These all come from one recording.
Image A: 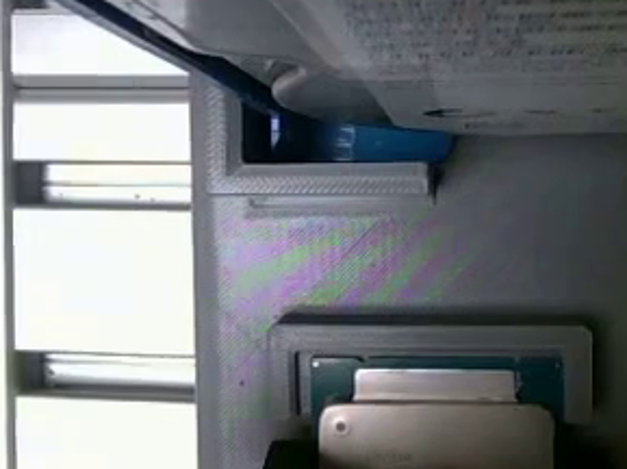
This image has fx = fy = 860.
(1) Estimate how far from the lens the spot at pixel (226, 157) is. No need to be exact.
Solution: 13 cm.
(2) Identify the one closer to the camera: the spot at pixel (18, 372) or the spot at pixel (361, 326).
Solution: The spot at pixel (361, 326).
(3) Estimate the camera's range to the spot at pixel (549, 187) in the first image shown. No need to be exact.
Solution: 15 cm.
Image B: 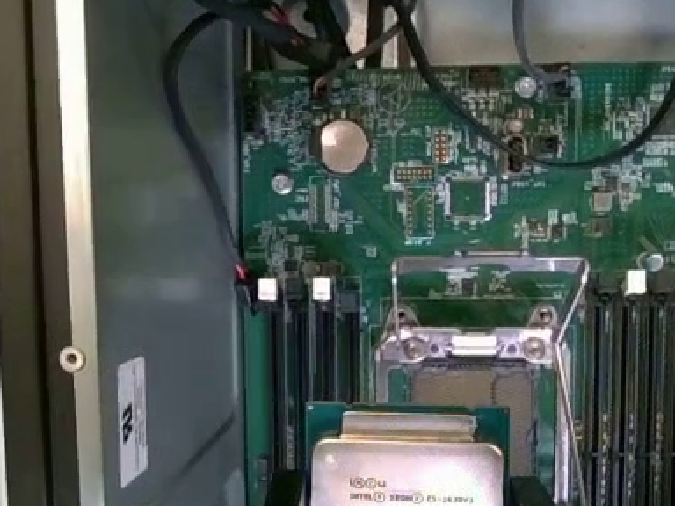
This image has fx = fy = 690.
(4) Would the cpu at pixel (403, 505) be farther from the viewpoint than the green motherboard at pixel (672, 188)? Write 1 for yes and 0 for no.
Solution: 0
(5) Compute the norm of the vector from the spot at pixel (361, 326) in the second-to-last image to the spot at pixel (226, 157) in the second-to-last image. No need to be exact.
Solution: 4 cm.
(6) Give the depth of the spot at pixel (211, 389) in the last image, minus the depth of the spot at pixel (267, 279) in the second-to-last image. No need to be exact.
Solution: 8 cm.
